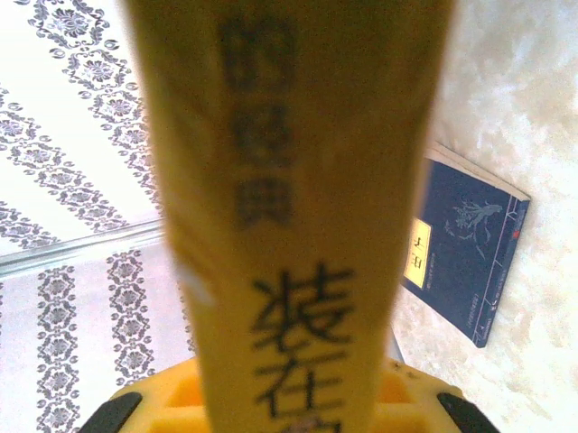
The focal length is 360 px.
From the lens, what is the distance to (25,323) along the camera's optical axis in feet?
2.23

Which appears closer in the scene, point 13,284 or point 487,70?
point 487,70

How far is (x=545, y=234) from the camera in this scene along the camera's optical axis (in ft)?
0.88

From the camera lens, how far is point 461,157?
33.9 cm

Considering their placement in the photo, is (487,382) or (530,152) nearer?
(530,152)

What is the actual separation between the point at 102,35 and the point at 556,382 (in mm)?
537

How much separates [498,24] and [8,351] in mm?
879

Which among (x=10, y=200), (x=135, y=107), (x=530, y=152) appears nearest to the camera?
(x=530, y=152)

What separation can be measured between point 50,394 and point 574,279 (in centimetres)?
78.7

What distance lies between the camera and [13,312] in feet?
2.25

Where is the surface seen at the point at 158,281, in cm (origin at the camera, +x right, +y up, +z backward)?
(-26.6, -12.5, -72.1)

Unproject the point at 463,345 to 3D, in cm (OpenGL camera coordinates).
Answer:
(20.7, -15.0, -41.9)

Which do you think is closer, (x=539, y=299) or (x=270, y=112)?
(x=270, y=112)

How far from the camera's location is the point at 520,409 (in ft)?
1.13

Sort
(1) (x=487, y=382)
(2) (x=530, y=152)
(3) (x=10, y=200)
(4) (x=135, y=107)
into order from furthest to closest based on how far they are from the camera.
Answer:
1. (3) (x=10, y=200)
2. (4) (x=135, y=107)
3. (1) (x=487, y=382)
4. (2) (x=530, y=152)

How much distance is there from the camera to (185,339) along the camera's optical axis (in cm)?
67.9

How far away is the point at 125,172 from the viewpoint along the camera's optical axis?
22.88 inches

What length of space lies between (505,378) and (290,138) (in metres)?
0.42

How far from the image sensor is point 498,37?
0.27 meters

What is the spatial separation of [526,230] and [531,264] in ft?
0.10

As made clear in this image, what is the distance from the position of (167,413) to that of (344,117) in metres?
0.06

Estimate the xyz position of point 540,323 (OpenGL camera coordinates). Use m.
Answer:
(0.210, -0.086, -0.293)

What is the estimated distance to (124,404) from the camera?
0.207 ft
